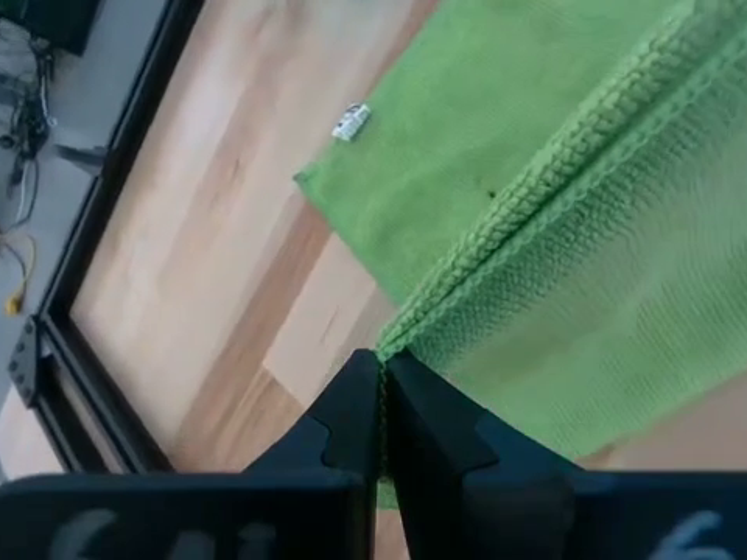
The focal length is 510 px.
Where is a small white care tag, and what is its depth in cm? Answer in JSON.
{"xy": [358, 114], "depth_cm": 29.0}
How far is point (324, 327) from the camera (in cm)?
29.0
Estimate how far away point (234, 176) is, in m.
0.35
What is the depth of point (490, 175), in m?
0.24
